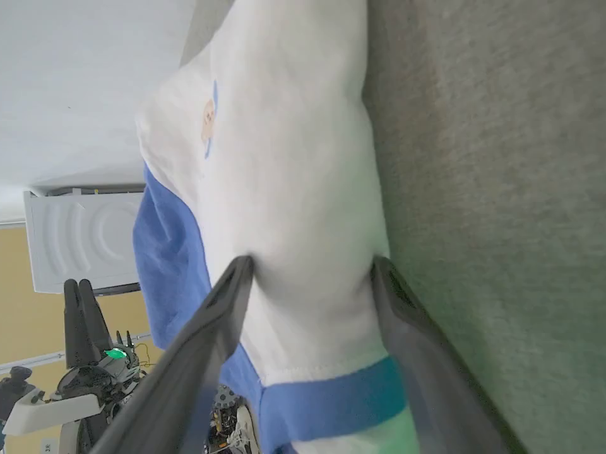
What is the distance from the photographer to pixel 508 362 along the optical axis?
0.282 feet

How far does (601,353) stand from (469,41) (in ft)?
0.28

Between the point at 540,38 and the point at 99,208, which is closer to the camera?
the point at 540,38

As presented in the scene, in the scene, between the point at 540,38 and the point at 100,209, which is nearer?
the point at 540,38

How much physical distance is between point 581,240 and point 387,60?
80 mm

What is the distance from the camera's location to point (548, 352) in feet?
0.25

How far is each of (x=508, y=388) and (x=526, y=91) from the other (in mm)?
82

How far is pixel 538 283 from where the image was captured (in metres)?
0.08

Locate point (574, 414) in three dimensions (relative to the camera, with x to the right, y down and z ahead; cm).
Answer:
(6.8, 4.8, 7.3)

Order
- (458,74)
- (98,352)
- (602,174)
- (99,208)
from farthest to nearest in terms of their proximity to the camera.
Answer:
(99,208), (98,352), (458,74), (602,174)

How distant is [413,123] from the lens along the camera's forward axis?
0.334 feet

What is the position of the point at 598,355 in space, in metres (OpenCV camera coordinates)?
(0.069, 0.030, 0.067)

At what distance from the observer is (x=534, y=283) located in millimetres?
77

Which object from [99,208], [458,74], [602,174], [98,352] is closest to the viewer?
[602,174]

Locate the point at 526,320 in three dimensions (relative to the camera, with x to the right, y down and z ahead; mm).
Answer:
(60, 25, 81)

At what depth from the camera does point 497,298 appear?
8.6 centimetres

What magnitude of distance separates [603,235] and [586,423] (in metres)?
0.05

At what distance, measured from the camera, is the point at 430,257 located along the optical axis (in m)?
0.10

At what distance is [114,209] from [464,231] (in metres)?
1.52

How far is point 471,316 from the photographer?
3.70 inches

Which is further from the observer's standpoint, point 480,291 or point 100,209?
point 100,209

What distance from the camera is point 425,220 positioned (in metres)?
0.10

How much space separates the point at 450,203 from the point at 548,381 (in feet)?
0.18
